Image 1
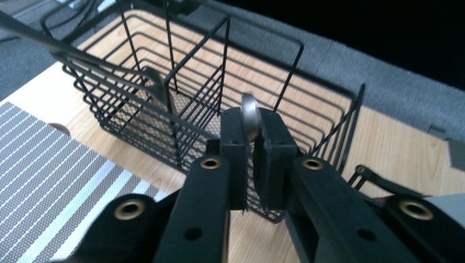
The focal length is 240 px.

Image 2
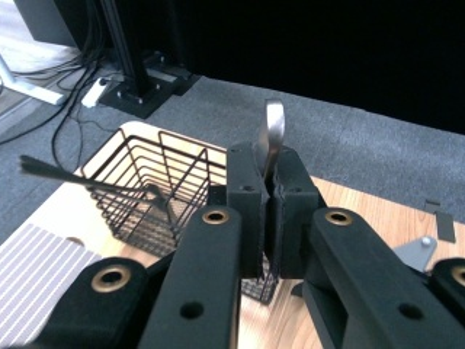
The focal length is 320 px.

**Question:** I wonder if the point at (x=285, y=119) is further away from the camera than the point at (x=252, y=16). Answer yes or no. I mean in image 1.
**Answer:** no

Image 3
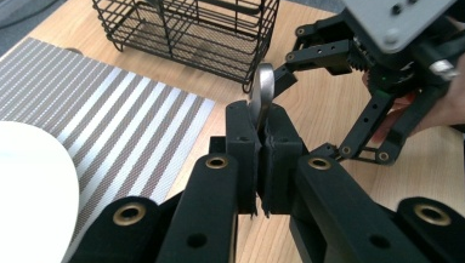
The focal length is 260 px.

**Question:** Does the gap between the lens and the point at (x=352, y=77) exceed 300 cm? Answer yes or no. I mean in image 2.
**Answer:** no

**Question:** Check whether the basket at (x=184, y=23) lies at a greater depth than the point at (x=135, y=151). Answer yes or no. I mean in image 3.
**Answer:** yes

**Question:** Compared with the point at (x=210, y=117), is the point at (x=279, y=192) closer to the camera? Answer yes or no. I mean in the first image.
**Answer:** yes

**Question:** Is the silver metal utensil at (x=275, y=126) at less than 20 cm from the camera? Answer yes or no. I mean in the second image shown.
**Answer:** yes

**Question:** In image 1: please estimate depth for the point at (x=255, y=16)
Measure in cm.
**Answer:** About 128.4 cm from the camera.

